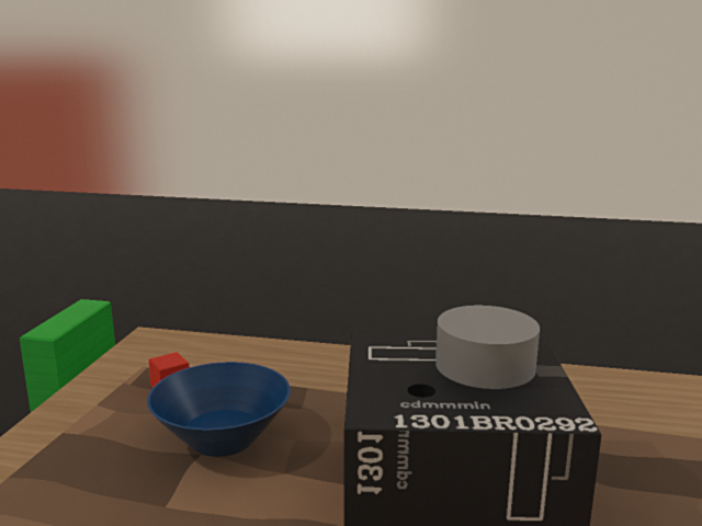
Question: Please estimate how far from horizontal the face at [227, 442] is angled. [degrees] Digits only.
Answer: 54

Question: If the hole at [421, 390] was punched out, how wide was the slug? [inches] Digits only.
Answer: 0.6

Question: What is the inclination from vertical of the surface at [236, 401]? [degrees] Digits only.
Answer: 37

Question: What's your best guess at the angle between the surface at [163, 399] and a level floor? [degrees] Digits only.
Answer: 56

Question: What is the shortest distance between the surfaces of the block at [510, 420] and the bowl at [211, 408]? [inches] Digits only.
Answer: 1.5

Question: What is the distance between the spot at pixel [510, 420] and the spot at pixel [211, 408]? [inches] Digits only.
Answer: 8.6

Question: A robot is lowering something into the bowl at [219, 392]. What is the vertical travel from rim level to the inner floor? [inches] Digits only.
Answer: 1.0

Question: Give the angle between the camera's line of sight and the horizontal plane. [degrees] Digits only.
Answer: 18

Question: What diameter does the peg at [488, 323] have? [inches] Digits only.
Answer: 2.1

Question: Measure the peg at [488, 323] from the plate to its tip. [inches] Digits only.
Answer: 1.0

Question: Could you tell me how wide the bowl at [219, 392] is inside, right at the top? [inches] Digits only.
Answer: 3.3

